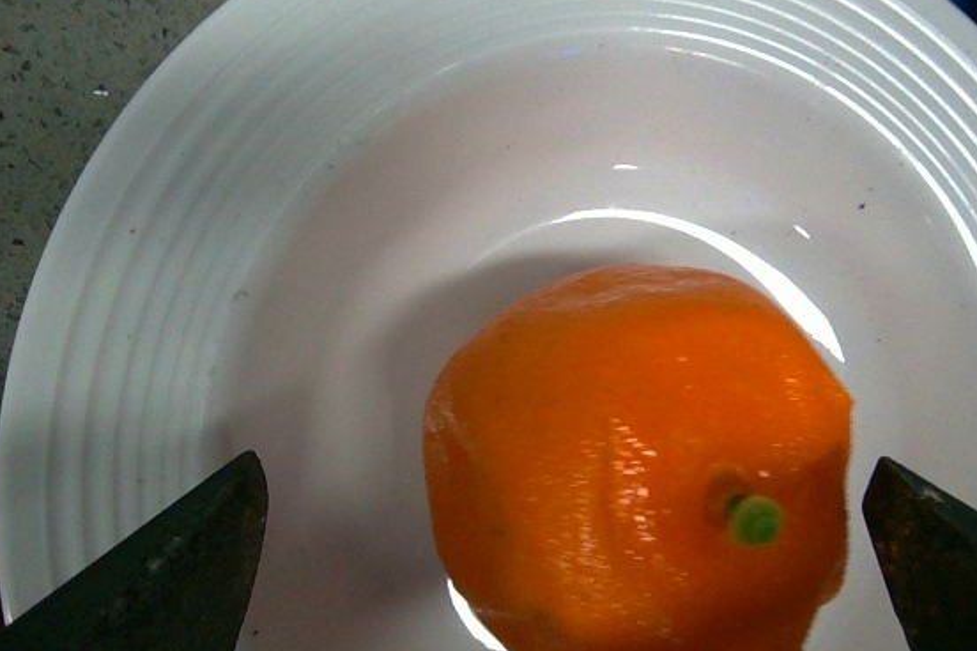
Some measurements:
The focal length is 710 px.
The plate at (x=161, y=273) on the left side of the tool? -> yes
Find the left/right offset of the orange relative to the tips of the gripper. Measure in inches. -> 0.3 inches right, more or less.
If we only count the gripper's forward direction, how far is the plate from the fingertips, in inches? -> 1.1 inches from the fingertips.
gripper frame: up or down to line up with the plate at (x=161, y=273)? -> It's up.
